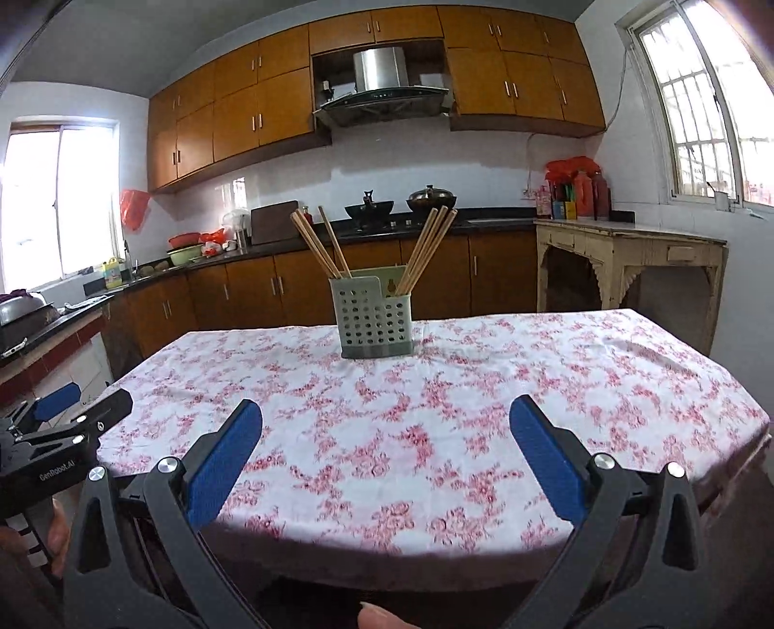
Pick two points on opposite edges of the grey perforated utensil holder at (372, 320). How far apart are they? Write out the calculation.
Real span ≈ 12.6 cm
Edge pixels: (336, 317), (410, 309)
Apparent span = sqrt((410 - 336)^2 + (317 - 309)^2) = 74 px
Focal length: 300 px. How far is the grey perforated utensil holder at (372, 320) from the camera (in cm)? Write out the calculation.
Distance = focal length * real span / apparent span = 300 * 12.6 / 74 = 51.1 cm
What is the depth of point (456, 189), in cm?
199.7
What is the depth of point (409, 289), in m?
0.48
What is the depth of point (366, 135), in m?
1.93
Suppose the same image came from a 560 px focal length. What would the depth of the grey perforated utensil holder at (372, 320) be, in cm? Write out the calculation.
Distance = focal length * real span / apparent span = 560 * 12.6 / 74 = 95.4 cm
